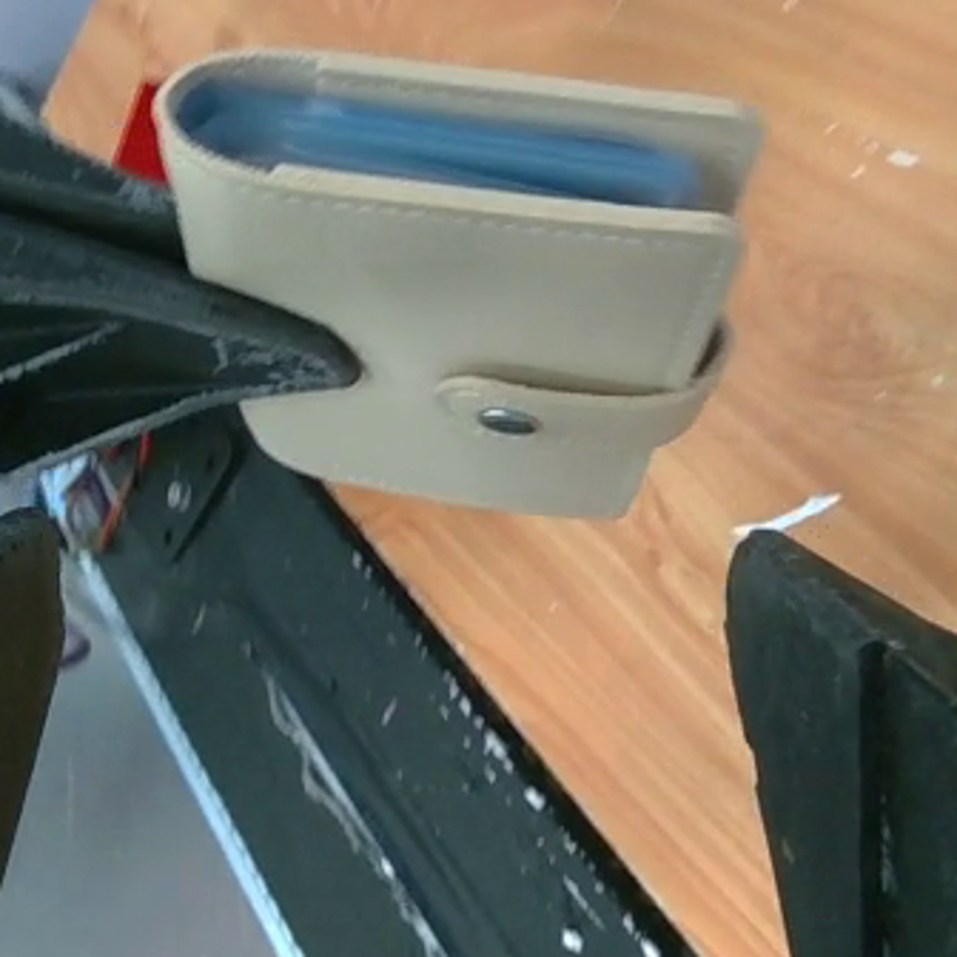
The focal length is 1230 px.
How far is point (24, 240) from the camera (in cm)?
18.3
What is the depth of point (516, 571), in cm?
41.2
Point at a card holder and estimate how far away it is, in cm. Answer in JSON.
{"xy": [508, 237], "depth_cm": 15.5}
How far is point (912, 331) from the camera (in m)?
0.332
